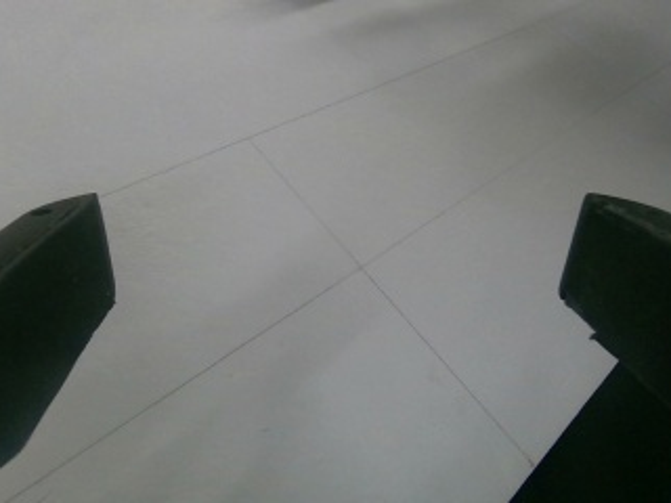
how far the spot at pixel (372, 244) from the spot at pixel (258, 22)
[a] 35.6 centimetres
[b] 17.5 centimetres
[c] 8.6 centimetres
Answer:
[b]
how far the spot at pixel (309, 286) from the spot at pixel (340, 263)
Give it in centimeters.
Answer:
2.0 centimetres.
how far the spot at pixel (319, 307) from the spot at pixel (642, 447)
[a] 38.6 centimetres
[b] 15.1 centimetres
[c] 24.2 centimetres
[d] 61.6 centimetres
Answer:
[b]
What's the z-distance of the spot at pixel (372, 244) from the camera?
[a] 22.2 centimetres
[b] 8.5 centimetres
[c] 13.8 centimetres
Answer:
[a]
From where this photo was taken, how far away is the spot at pixel (309, 286)?
[a] 5.6 centimetres
[b] 20.0 centimetres
[c] 8.6 centimetres
[d] 13.1 centimetres
Answer:
[b]
What's the range from the camera to the spot at pixel (435, 462)?
[a] 9.8 centimetres
[b] 17.5 centimetres
Answer:
[b]
The spot at pixel (258, 22) is it farther from camera than the spot at pixel (319, 307)?
[a] Yes
[b] No
Answer:
[a]
